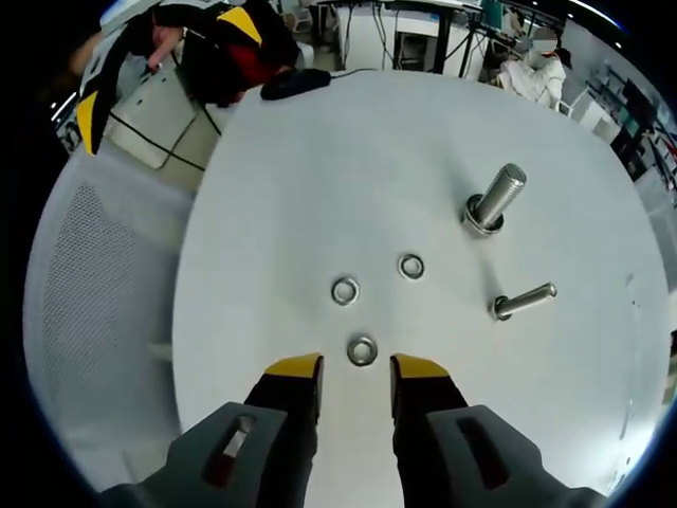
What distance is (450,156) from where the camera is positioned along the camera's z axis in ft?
0.65

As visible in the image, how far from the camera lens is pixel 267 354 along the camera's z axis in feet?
0.45

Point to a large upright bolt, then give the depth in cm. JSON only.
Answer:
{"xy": [492, 201], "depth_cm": 12.8}

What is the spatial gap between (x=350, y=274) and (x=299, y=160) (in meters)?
0.13

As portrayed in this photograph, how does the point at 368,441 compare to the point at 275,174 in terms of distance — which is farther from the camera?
the point at 275,174

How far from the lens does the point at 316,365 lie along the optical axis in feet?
0.29

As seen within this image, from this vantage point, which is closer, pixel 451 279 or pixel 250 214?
pixel 451 279

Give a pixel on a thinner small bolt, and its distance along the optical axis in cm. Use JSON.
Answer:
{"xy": [522, 302], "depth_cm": 10.8}

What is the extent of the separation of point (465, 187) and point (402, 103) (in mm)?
157

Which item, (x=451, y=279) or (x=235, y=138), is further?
(x=235, y=138)

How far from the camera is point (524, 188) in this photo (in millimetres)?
182

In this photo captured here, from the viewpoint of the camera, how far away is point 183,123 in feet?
4.59

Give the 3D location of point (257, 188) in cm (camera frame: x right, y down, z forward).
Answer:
(-8.4, -6.6, 19.3)

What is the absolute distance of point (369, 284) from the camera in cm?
15.3

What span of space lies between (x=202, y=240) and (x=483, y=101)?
1.471 ft

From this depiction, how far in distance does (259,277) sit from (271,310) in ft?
0.09

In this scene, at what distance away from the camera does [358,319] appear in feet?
0.47

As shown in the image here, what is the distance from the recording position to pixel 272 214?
18.0 centimetres

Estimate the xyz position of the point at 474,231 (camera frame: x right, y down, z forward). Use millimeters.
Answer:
(100, -22, 156)
